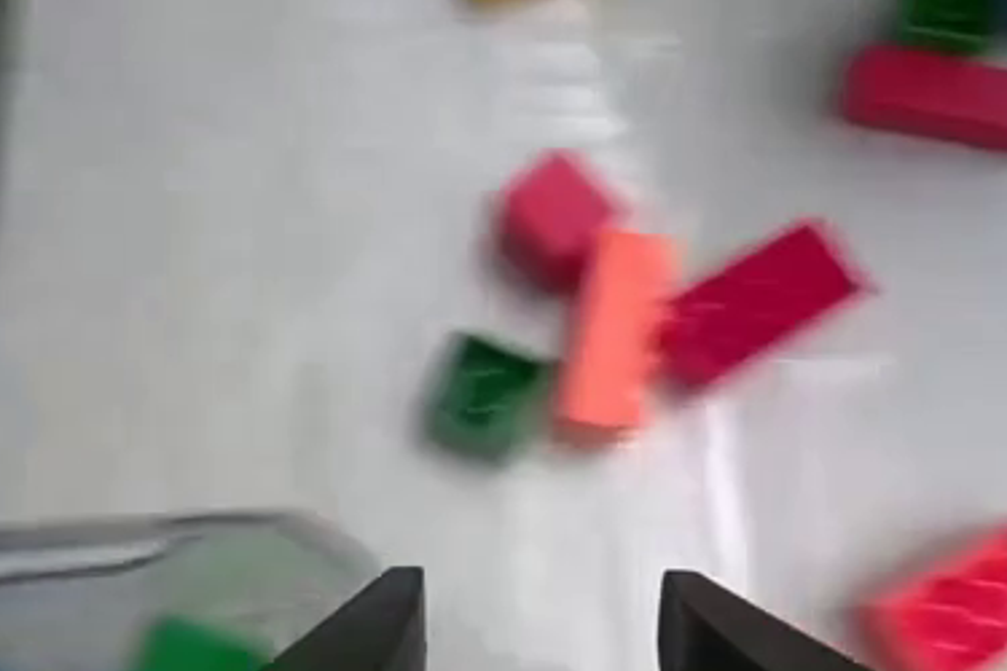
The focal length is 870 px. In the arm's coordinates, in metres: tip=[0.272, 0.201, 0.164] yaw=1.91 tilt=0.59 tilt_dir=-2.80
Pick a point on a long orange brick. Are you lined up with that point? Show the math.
Long orange brick: at (632, 269)
Where the gripper would land: (501, 640)
Offset right in the picture ~ 0.039 m
Offset up in the picture ~ 0.110 m
Picture right, in the arm's axes = (cos(yaw), sin(yaw)) = (cos(1.91), sin(1.91)) = (-0.333, 0.943)
Picture up, in the arm's axes = (-sin(yaw), cos(yaw)) = (-0.943, -0.333)
Move = offset right * picture right + offset up * picture up = 0.039 * (-0.333, 0.943) + 0.110 * (-0.943, -0.333) = (-0.117, 0.000) m
New position = tip + move = (0.272, 0.201) + (-0.117, 0.000) = (0.155, 0.201) m
Length of the move = sqrt((-0.117)**2 + 0.000**2) = 0.117 m
Lined up (within 0.02 m)? 0.117 >= 0.02, so no
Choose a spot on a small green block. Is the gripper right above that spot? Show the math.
Small green block: at (482, 420)
Where the gripper would land: (501, 640)
Offset right in the picture ~ -0.006 m
Offset up in the picture ~ 0.066 m
Picture right, in the arm's axes = (cos(yaw), sin(yaw)) = (cos(1.91), sin(1.91)) = (-0.333, 0.943)
Picture up, in the arm's axes = (-sin(yaw), cos(yaw)) = (-0.943, -0.333)
Move = offset right * picture right + offset up * picture up = -0.006 * (-0.333, 0.943) + 0.066 * (-0.943, -0.333) = (-0.060, -0.028) m
New position = tip + move = (0.272, 0.201) + (-0.060, -0.028) = (0.212, 0.173) m
Length of the move = sqrt((-0.060)**2 + (-0.028)**2) = 0.066 m
Lined up (within 0.02 m)? 0.066 >= 0.02, so no
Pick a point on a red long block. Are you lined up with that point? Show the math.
Red long block: at (917, 92)
Where the gripper would land: (501, 640)
Offset right in the picture ~ 0.148 m
Offset up in the picture ~ 0.191 m
Picture right, in the arm's axes = (cos(yaw), sin(yaw)) = (cos(1.91), sin(1.91)) = (-0.333, 0.943)
Picture up, in the arm's axes = (-sin(yaw), cos(yaw)) = (-0.943, -0.333)
Move = offset right * picture right + offset up * picture up = 0.148 * (-0.333, 0.943) + 0.191 * (-0.943, -0.333) = (-0.229, 0.076) m
New position = tip + move = (0.272, 0.201) + (-0.229, 0.076) = (0.043, 0.277) m
Length of the move = sqrt((-0.229)**2 + 0.076**2) = 0.241 m
Lined up (within 0.02 m)? 0.241 >= 0.02, so no
